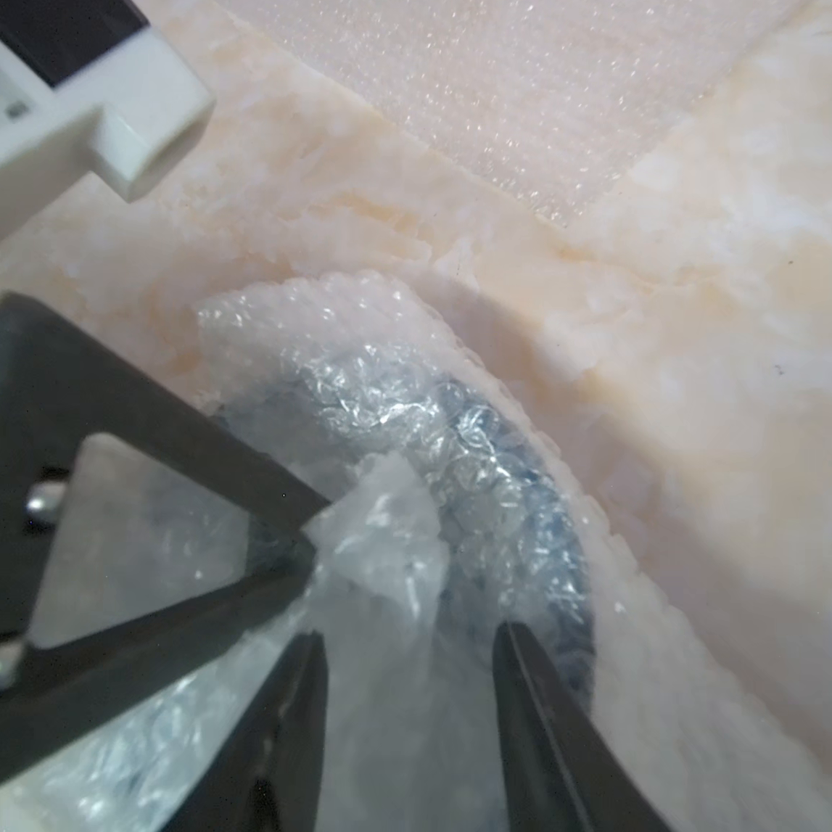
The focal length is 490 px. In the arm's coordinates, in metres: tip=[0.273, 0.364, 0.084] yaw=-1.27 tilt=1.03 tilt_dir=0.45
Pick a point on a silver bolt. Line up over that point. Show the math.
Silver bolt: at (0, 664)
Going straight down, the gripper lands at: (465, 677)
Offset right in the image ~ -0.050 m
Offset up in the image ~ -0.003 m
Image right, in the arm's axes = (cos(yaw), sin(yaw)) = (cos(-1.27), sin(-1.27)) = (0.296, -0.955)
Image up, in the arm's axes = (-sin(yaw), cos(yaw)) = (0.955, 0.296)
Move = offset right * image right + offset up * image up = -0.050 * (0.296, -0.955) + (-0.003) * (0.955, 0.296) = (-0.018, 0.047) m
Goal = tip + move = (0.273, 0.364) + (-0.018, 0.047) = (0.255, 0.411) m
Length of the move = sqrt((-0.018)**2 + 0.047**2) = 0.050 m
Already lined up (within 0.02 m)? 0.050 >= 0.02, so no
